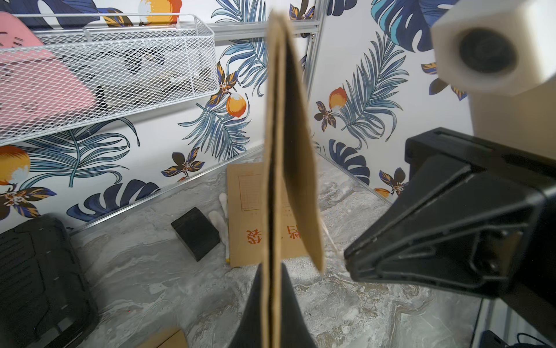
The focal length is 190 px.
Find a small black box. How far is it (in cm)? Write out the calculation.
Location: (197, 233)
Edge pixels: (184, 214), (210, 250)
Apparent span = sqrt((210 - 184)^2 + (250 - 214)^2) = 44 px
Actual span ≈ 10.5 cm
Depth = focal length * actual span / apparent span = 190 * 10.5 / 44 = 45.3 cm
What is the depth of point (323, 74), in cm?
73.9
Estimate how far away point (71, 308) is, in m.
0.314
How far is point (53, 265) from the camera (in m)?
0.352
